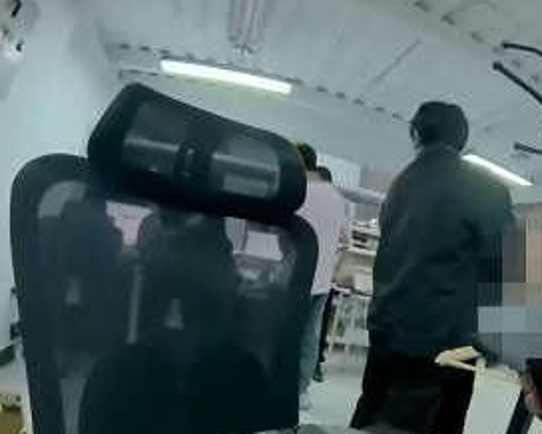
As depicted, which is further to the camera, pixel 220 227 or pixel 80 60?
pixel 80 60

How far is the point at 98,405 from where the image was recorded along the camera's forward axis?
305 mm

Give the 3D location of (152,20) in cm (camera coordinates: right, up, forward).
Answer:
(-105.2, 178.3, 244.9)

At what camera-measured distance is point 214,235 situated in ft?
1.542

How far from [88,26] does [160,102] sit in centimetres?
261.0

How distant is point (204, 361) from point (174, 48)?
324.4cm

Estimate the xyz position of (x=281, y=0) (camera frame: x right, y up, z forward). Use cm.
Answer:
(6.7, 162.1, 206.1)

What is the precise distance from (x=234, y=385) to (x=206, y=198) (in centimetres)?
29.9

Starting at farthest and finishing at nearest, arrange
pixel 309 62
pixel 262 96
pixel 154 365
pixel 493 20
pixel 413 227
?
pixel 262 96
pixel 309 62
pixel 493 20
pixel 413 227
pixel 154 365

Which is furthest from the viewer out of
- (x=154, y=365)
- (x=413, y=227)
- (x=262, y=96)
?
(x=262, y=96)

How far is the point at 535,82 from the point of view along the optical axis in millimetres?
1957

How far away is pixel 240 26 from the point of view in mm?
2426

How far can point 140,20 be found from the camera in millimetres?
2453

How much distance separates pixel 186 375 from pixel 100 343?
129mm

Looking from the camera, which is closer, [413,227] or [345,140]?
[413,227]

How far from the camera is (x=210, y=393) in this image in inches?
15.55

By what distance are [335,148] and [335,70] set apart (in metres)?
1.043

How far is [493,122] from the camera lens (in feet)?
8.996

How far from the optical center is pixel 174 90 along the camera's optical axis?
334.8 centimetres

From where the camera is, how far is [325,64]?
273.3cm

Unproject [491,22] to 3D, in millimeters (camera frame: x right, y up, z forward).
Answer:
(1470, 1406, 1652)

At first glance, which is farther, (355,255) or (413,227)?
(355,255)

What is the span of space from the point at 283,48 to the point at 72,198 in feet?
9.047
